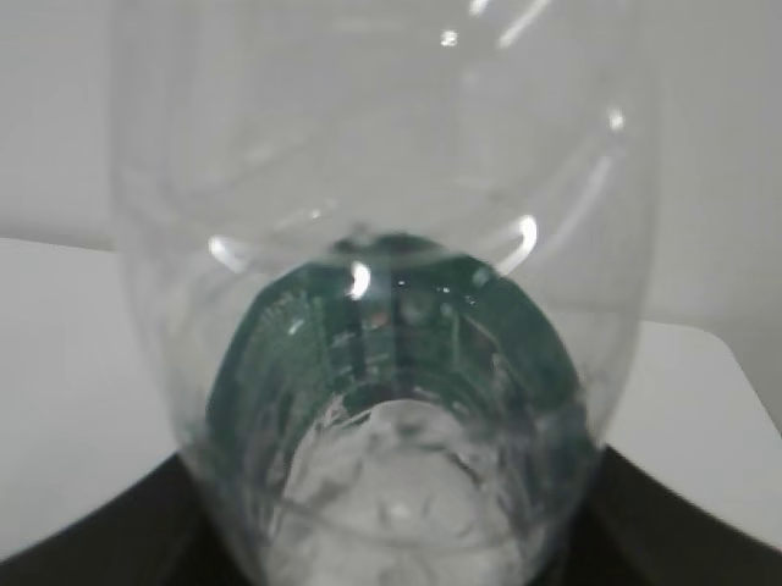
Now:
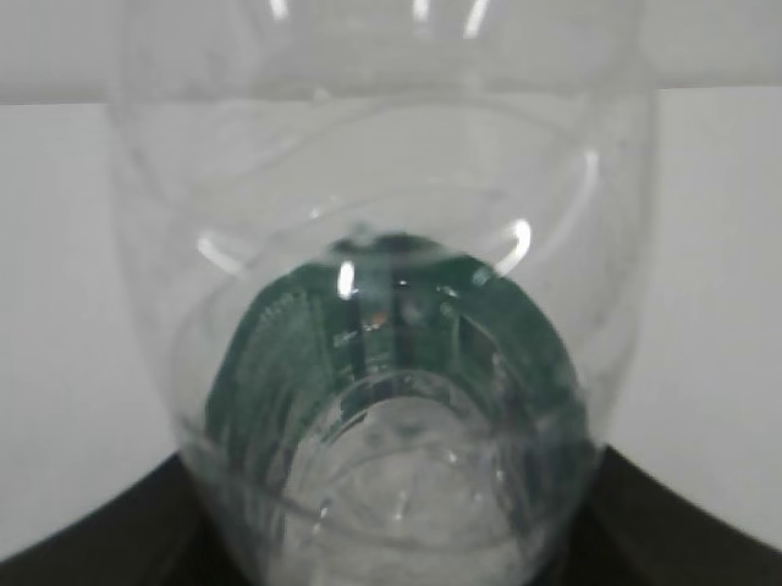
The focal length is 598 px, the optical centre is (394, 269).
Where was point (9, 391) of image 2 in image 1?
hidden
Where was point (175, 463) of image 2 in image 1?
on the gripper
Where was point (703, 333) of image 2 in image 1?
hidden
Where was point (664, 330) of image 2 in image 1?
hidden
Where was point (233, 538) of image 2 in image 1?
on the gripper
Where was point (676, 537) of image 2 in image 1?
on the gripper
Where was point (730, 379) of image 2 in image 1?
hidden
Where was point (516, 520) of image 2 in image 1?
on the gripper
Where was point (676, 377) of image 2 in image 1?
hidden
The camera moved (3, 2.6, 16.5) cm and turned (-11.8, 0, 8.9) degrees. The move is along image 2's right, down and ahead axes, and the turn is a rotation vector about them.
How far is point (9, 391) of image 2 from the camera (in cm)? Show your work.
In image 1: hidden, so can't triangulate
Depth by eye ≈ 21.9 cm
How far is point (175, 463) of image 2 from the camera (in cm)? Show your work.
In image 1: it moves with the camera, so can't triangulate
Depth by eye ≈ 8.5 cm
